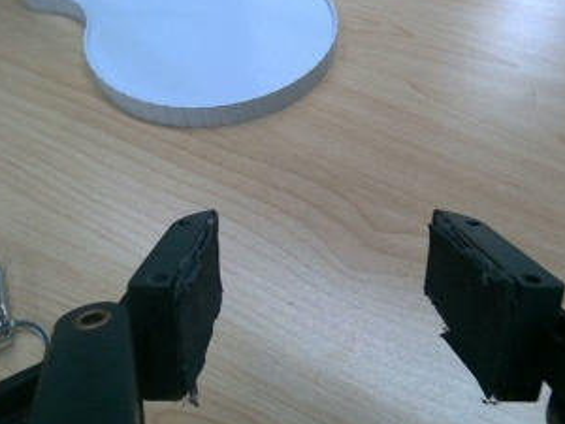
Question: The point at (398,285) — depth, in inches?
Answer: 7.4in

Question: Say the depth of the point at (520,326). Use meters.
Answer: 0.068m

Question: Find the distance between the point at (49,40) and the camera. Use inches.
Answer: 11.6in

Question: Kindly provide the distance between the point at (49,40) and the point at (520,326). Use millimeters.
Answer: 338mm

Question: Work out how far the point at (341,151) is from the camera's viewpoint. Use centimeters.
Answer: 23.1cm

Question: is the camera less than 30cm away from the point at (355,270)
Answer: yes

